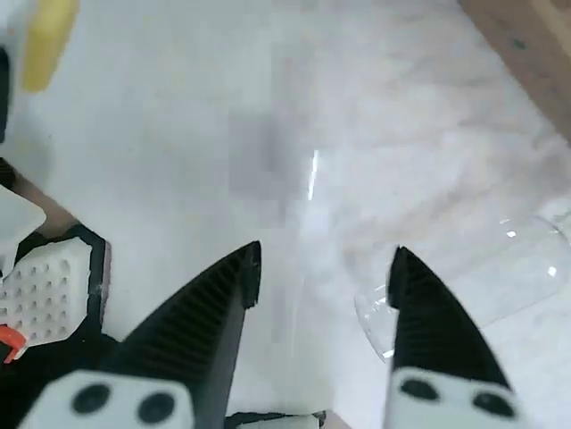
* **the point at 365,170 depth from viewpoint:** 19.5 centimetres
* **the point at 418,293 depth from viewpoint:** 10.9 centimetres
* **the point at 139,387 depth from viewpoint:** 7.6 centimetres
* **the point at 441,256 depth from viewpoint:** 21.1 centimetres
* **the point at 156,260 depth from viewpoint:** 21.9 centimetres
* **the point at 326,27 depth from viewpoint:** 17.3 centimetres
